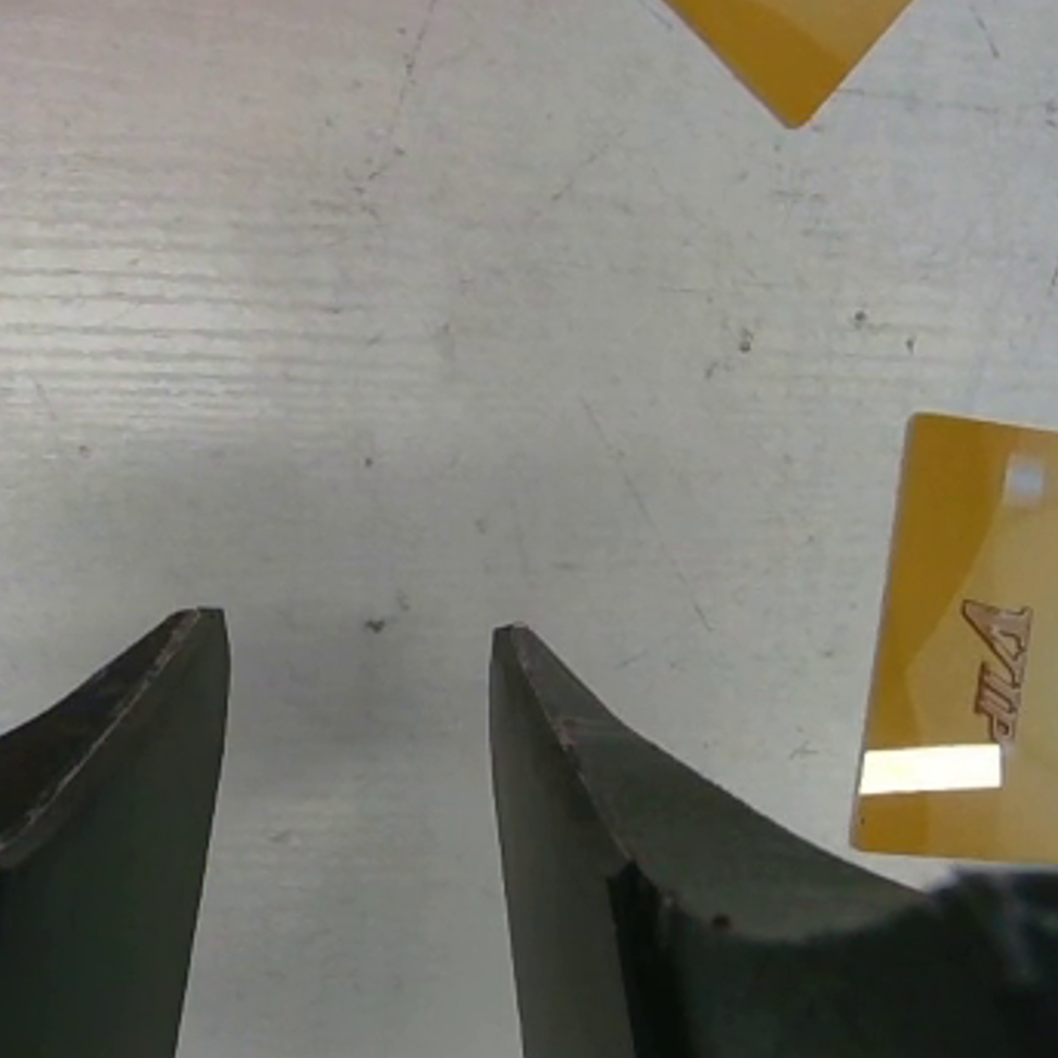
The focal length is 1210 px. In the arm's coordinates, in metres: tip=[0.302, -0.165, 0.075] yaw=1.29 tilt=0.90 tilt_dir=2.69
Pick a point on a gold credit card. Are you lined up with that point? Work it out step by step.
Gold credit card: at (1019, 518)
Spot straight below the gripper: (296, 604)
Offset right in the image ≈ 0.140 m
Offset up in the image ≈ 0.015 m
Image right, in the arm's axes = (cos(yaw), sin(yaw)) = (cos(1.29), sin(1.29)) = (0.277, 0.961)
Image up, in the arm's axes = (-sin(yaw), cos(yaw)) = (-0.961, 0.277)
Move = offset right * image right + offset up * image up = 0.140 * (0.277, 0.961) + 0.015 * (-0.961, 0.277) = (0.024, 0.139) m
Goal = tip + move = (0.302, -0.165) + (0.024, 0.139) = (0.326, -0.026) m
Length of the move = sqrt(0.024^2 + 0.139^2) = 0.141 m
Lined up (within 0.02 m)? 0.141 >= 0.02, so no
